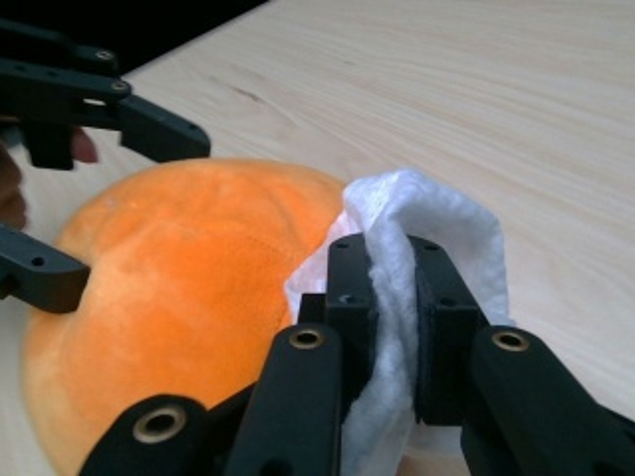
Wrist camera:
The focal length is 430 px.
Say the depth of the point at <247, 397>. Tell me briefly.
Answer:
The depth is 6.8 cm.
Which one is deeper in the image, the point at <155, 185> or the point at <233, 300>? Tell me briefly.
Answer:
The point at <155, 185> sits farther back.
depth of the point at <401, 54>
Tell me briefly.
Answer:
I'd say 36.0 cm.
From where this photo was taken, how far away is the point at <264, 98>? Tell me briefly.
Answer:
36.5 cm from the camera.
